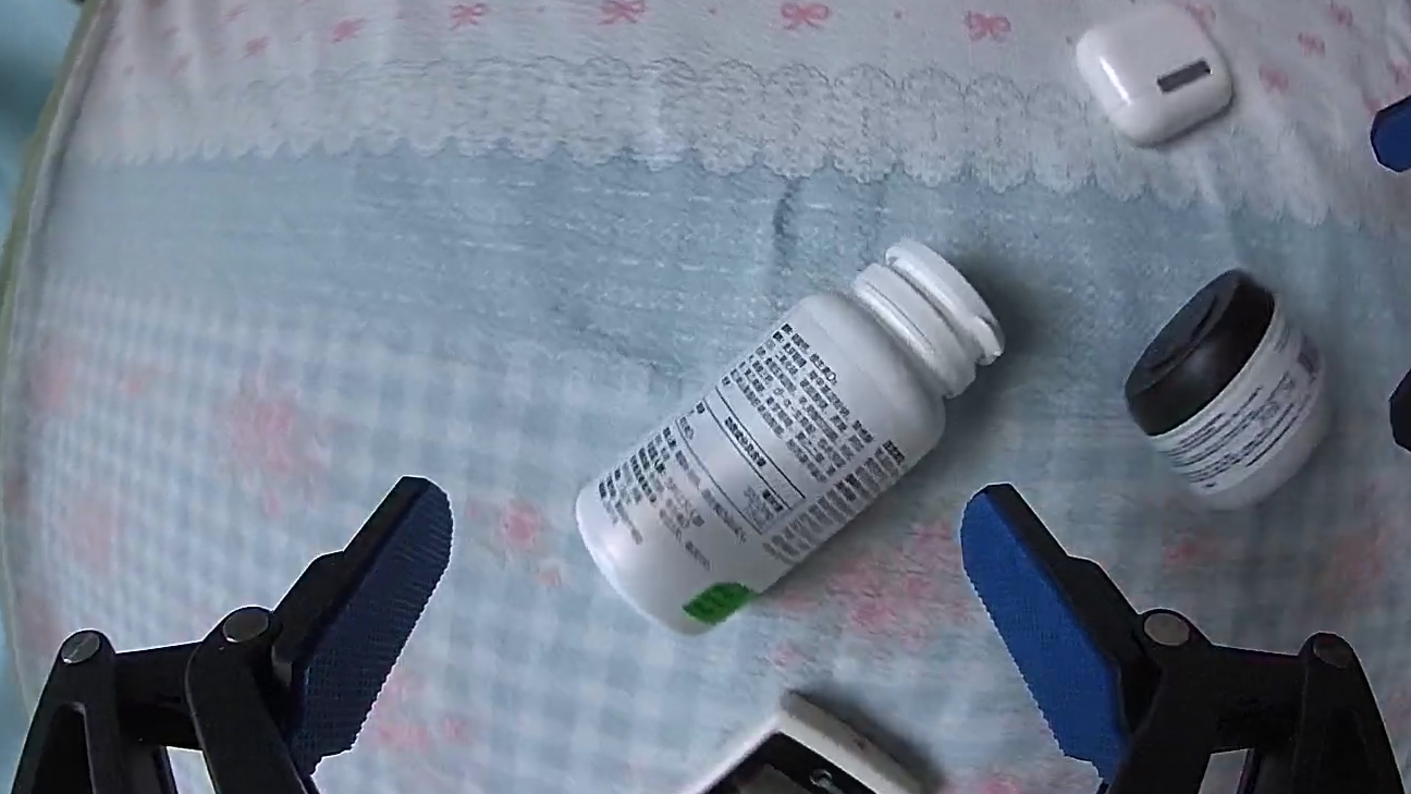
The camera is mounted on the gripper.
breadth of the white bottle (inches) ... 1.7
the white bottle/the bedspread @ (518, 44) closer to camera ... white bottle
